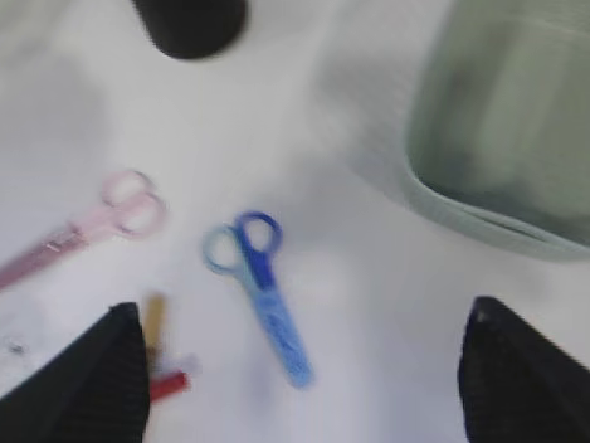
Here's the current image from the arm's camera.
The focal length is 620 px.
Prompt: How much more must the gripper move forward for its fingers to be level with the blue scissors @ x=250, y=268?
A: 0.166 m
B: 0.110 m
C: 0.250 m
Response: C

Prompt: Give the lateral move that would center the gripper on the basket @ x=556, y=132.
A: right: 0.183 m
B: left: 0.183 m
Response: A

Prompt: In this wrist-cam shot, is the blue scissors @ x=250, y=268 on the left or the right side of the fingers?
A: left
B: right
Response: A

Prompt: How far ahead along the tool axis is the basket @ x=556, y=132 from the TCP?
A: 0.545 m
B: 0.302 m
Response: B

